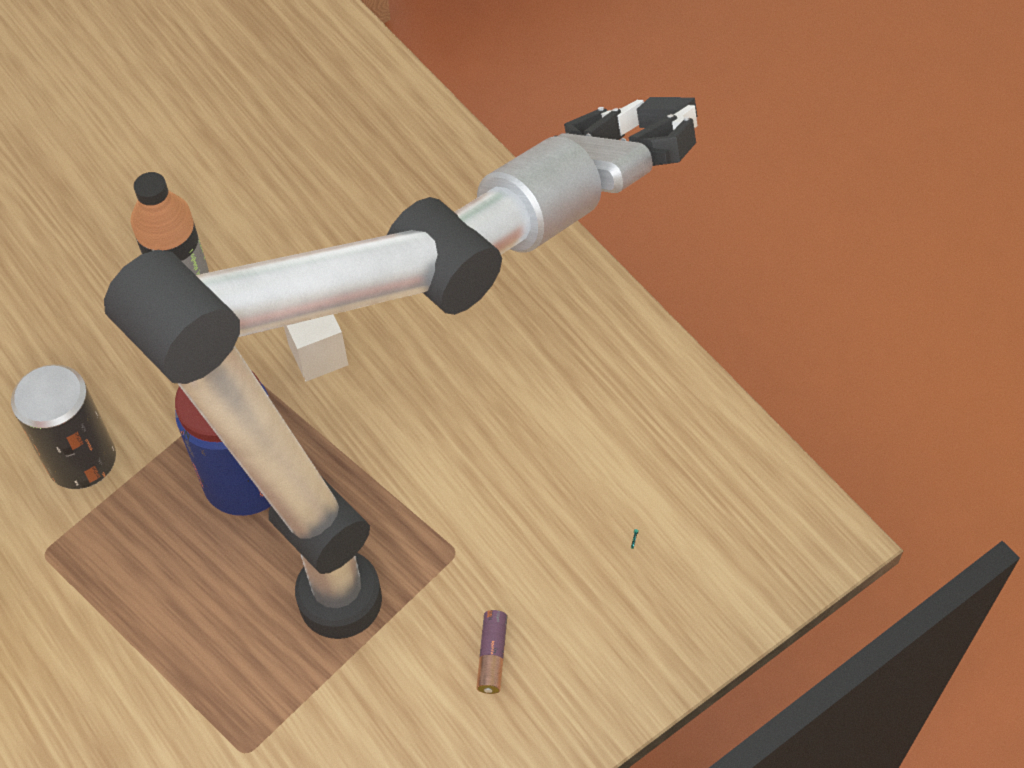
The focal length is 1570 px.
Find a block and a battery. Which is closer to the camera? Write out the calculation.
Block: at (317, 346), depth ≈ 149.4 cm
Battery: at (492, 652), depth ≈ 135.6 cm
Comparison: 135.6 < 149.4
Answer: battery
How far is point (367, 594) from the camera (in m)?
1.372
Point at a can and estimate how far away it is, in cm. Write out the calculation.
Location: (64, 426)
Edge pixels: (31, 443), (97, 410)
Span in the image = sqrt((97 - 31)^2 + (443 - 410)^2) = 74 px
Real span ≈ 6.4 cm
Depth = focal length * real span / span in the image = 1570 * 6.4 / 74 = 135.8 cm
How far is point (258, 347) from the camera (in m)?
1.555
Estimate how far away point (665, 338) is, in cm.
155.0
